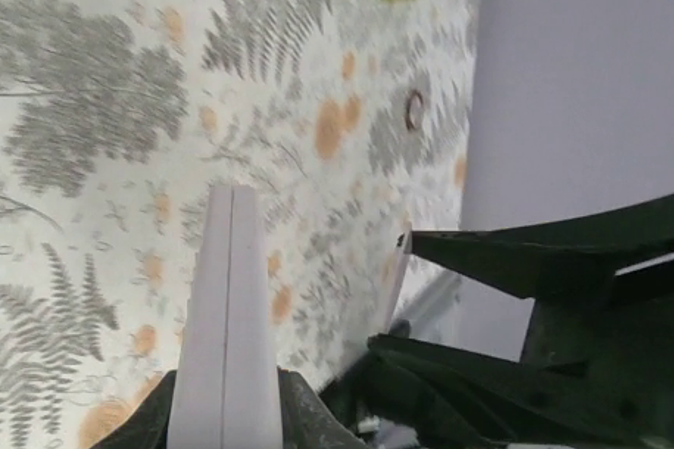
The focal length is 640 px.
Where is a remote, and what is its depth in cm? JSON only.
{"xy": [224, 327], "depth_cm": 11.3}
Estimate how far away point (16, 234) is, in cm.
28.2
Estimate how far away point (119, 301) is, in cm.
34.5
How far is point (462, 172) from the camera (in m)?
0.814
